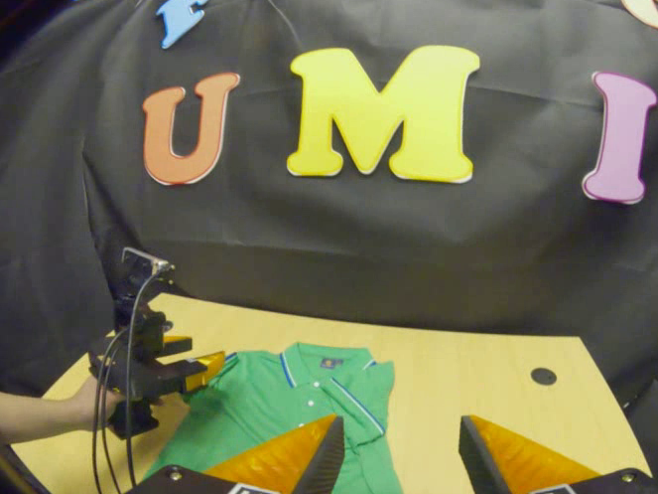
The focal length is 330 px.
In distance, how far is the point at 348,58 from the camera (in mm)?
516

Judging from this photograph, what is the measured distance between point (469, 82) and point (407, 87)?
0.114 metres

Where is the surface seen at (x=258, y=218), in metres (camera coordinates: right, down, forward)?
(-0.153, -0.071, 0.671)

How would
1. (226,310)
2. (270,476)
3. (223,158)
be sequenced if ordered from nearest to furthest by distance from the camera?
(270,476), (223,158), (226,310)

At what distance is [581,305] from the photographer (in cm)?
50.2

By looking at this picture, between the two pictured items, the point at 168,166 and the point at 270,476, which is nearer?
the point at 270,476

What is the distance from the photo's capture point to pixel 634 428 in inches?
17.07

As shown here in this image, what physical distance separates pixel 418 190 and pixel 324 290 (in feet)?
1.025

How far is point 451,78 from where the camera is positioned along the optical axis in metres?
0.469

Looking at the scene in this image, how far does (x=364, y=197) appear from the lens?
1.936 ft

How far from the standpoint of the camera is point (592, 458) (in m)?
0.231

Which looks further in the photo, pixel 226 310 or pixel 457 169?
pixel 226 310

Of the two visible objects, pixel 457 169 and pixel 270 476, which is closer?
pixel 270 476

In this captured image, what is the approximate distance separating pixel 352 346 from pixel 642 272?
65.0cm

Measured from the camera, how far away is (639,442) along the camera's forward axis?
15.14 inches

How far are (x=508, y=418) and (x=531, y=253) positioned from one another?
0.348 meters

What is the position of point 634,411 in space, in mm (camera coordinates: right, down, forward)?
(867, 533, 468)

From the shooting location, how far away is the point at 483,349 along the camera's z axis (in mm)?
541

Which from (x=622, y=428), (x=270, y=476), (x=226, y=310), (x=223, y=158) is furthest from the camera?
(x=226, y=310)

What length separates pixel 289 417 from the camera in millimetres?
412

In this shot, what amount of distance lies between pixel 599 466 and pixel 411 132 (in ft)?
2.307

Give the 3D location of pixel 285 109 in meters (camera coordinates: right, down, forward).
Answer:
(-0.101, -0.312, 0.585)

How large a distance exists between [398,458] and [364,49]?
2.548ft
